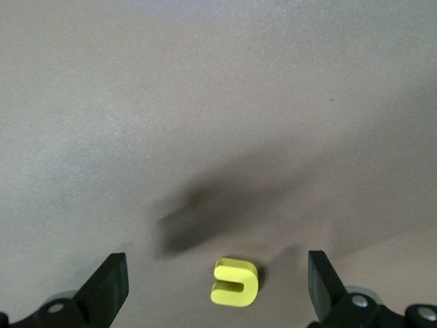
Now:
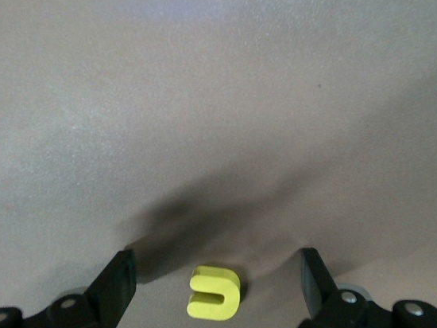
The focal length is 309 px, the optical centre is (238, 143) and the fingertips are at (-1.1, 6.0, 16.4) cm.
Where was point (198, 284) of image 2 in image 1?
[220, 273]
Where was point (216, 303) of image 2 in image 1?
[237, 291]
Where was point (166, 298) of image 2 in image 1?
[191, 286]
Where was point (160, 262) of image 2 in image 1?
[186, 252]
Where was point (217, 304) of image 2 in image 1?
[237, 292]
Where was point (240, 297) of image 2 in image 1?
[258, 285]
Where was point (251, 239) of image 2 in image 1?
[267, 231]
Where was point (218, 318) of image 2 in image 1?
[238, 305]
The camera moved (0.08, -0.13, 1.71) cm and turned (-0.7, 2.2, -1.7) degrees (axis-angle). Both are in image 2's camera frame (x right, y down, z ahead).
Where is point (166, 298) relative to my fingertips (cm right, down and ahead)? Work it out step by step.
Match in image 1: (191, 286)
Lens distortion: small
With the camera's turn undone = (191, 286) rotated by (0.7, -2.2, 1.7) degrees = (175, 281)
Parallax in y = 281 - 298 = -17 px
Pixels from centre = 281 - 143 = 138 px
Depth = (focal length · move down - pixels from centre · move ahead) / parallax = (309 · (-0.13) - 138 · 1.71) / (-17) = (-40.17 - 235.98) / (-17) = -276.15 / (-17) = 16.2 cm
Right of the camera = (x - centre x) · depth / focal length = (166 - 238) · 16.2 / 309 = -3.8 cm
Down from the camera = (y - centre y) · depth / focal length = (298 - 143) · 16.2 / 309 = 8.1 cm
Offset = (right, down, depth) - fingertips = (-3.8, 8.1, 16.2) - (-1.1, 6.0, 16.4) = (-2.7, 2.1, -0.2) cm
Between the fingers? no
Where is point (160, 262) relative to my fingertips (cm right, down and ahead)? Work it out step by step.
Match in image 1: (186, 252)
Lens distortion: small
With the camera's turn undone = (186, 252) rotated by (0.7, -2.2, 1.7) degrees = (171, 247)
Parallax in y = 247 - 262 = -15 px
Pixels from centre = 247 - 143 = 104 px
Depth = (focal length · move down - pixels from centre · move ahead) / parallax = (309 · (-0.13) - 104 · 1.71) / (-15) = (-40.17 - 177.84) / (-15) = -218.01 / (-15) = 14.5 cm
Right of the camera = (x - centre x) · depth / focal length = (160 - 238) · 14.5 / 309 = -3.7 cm
Down from the camera = (y - centre y) · depth / focal length = (262 - 143) · 14.5 / 309 = 5.6 cm
Offset = (right, down, depth) - fingertips = (-3.7, 5.6, 14.5) - (-1.1, 6.0, 16.4) = (-2.6, -0.4, -1.9) cm
Between the fingers? maybe
